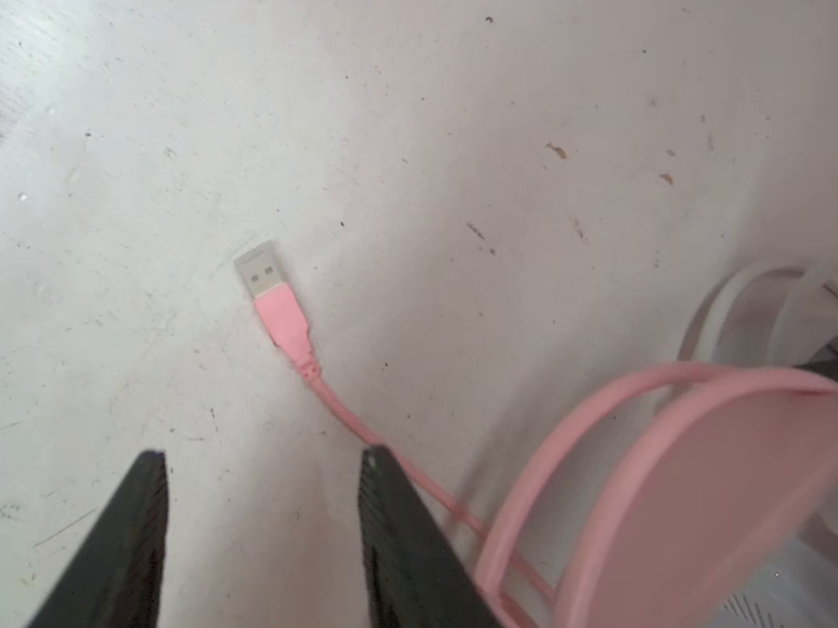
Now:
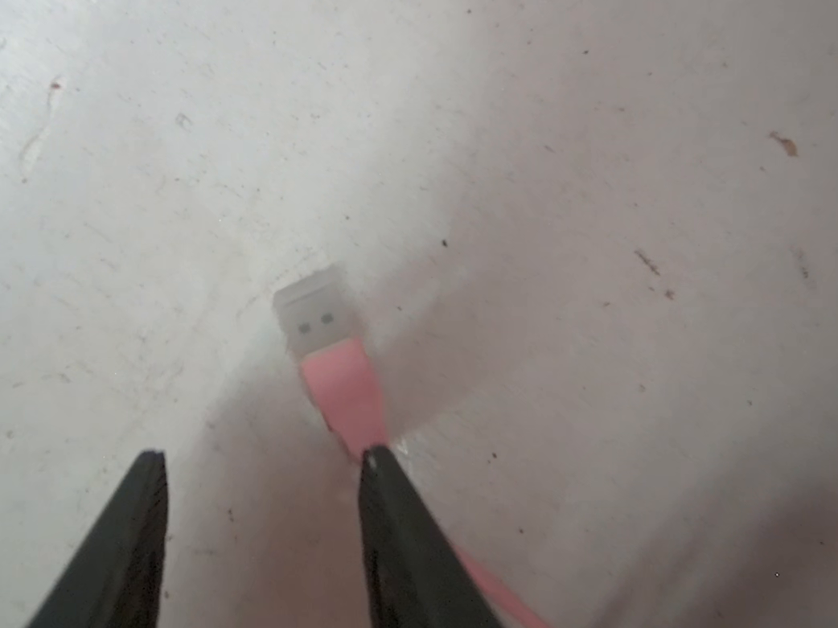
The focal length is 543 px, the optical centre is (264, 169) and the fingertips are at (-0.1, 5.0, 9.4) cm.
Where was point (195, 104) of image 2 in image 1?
[176, 142]
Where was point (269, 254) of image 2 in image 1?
[229, 235]
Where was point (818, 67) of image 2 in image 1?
[573, 101]
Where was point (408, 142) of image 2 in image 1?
[314, 160]
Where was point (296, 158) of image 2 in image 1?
[242, 173]
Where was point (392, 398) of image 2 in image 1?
[314, 326]
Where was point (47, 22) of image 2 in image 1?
[82, 96]
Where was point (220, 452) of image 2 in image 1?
[203, 369]
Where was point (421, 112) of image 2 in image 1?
[321, 141]
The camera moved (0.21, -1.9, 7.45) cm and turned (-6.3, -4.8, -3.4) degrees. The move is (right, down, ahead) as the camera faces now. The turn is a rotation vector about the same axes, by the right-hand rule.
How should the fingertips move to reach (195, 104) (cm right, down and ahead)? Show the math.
Same point in image 1: (176, 142)
Lens distortion: small
Corrected for the turn = (176, 142) rotated by (6.3, 4.8, 3.4) degrees = (225, 78)
Disparity in x = 225 - 195 = 30 px
Pixels from centre = 225 - 264 = -39 px
Depth = (focal length · move right - pixels from centre · move ahead) / disparity = (543 · 0.21 - (-39) · 7.45) / 30 = (114.03 - (-290.55)) / 30 = 404.58 / 30 = 13.5 cm
Right of the camera = (x - centre x) · depth / focal length = (195 - 264) · 13.5 / 543 = -1.7 cm
Down from the camera = (y - centre y) · depth / focal length = (104 - 169) · 13.5 / 543 = -1.6 cm
From the fingertips = (right, down, depth) - fingertips = (-1.7, -1.6, 13.5) - (-0.1, 5.0, 9.4) = (-1.6, -6.6, 4.1) cm
If I closed now, would that point be between the fingertips? no
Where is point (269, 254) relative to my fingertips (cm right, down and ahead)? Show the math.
Same point in image 1: (229, 235)
Lens distortion: small
Corrected for the turn = (229, 235) rotated by (6.3, 4.8, 3.4) degrees = (273, 174)
Disparity in y = 174 - 254 = -80 px
Pixels from centre = 174 - 169 = 5 px
Depth = (focal length · move down - pixels from centre · move ahead) / disparity = (543 · (-1.9) - 5 · 7.45) / (-80) = (-1031.7 - 37.25) / (-80) = -1068.95 / (-80) = 13.4 cm
Right of the camera = (x - centre x) · depth / focal length = (269 - 264) · 13.4 / 543 = 0.1 cm
Down from the camera = (y - centre y) · depth / focal length = (254 - 169) · 13.4 / 543 = 2.1 cm
From the fingertips = (right, down, depth) - fingertips = (0.1, 2.1, 13.4) - (-0.1, 5.0, 9.4) = (0.2, -2.9, 4.0) cm
If I closed now, would that point be between the fingertips? no
